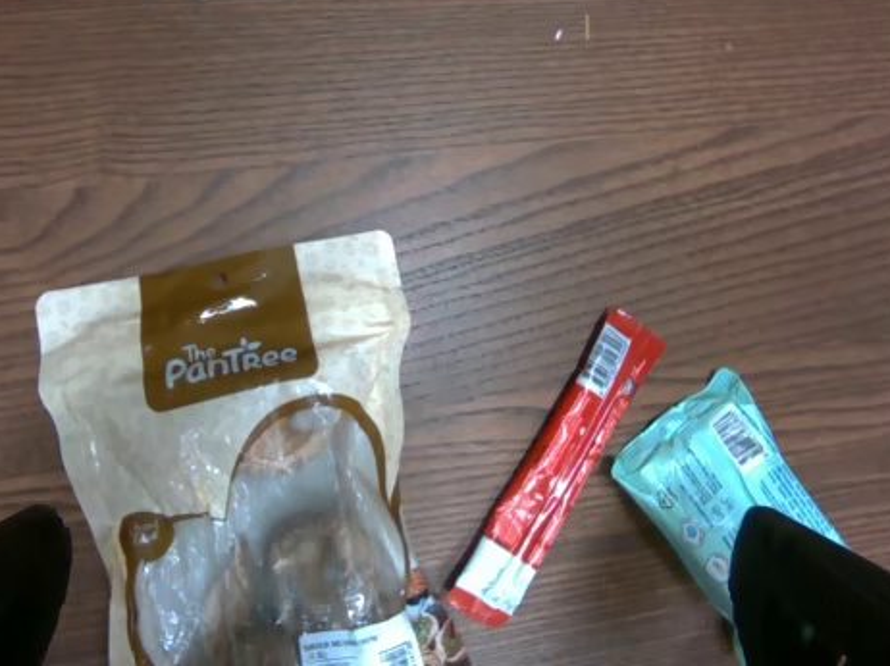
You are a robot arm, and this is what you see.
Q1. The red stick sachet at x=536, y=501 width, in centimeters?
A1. 2.9cm

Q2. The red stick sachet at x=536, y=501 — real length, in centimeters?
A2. 15.8cm

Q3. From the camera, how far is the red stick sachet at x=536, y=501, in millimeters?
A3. 287mm

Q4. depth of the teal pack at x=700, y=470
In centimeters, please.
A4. 28.9cm

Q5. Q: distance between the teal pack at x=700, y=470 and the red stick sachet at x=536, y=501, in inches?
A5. 3.1in

